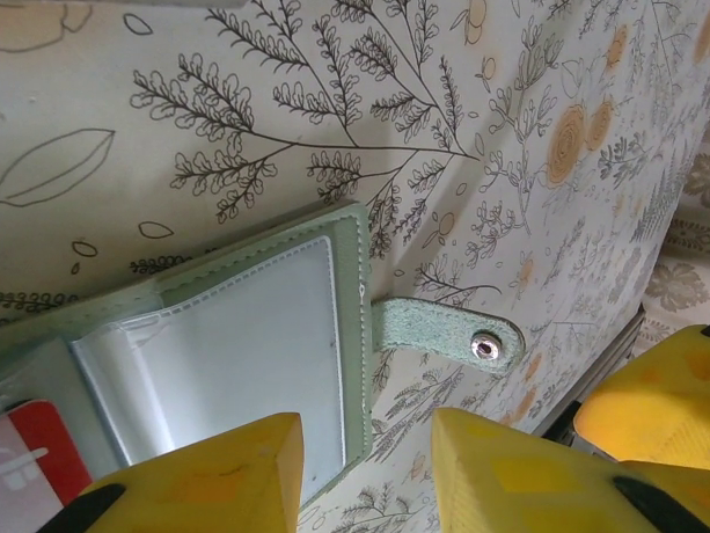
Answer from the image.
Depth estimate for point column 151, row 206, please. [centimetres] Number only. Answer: 8.9
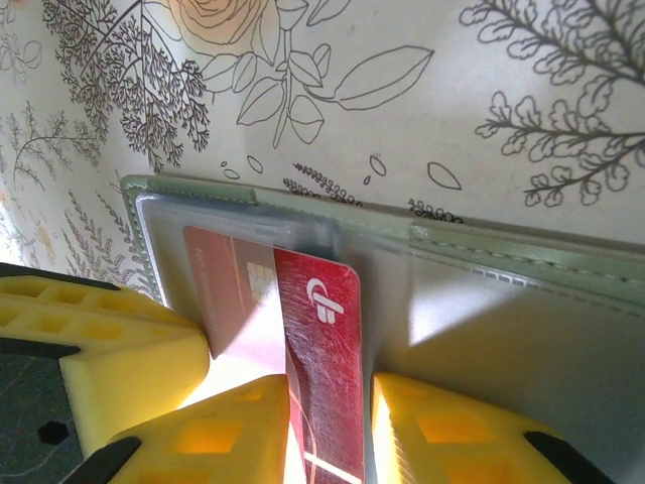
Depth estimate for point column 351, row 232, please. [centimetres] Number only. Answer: 8.2
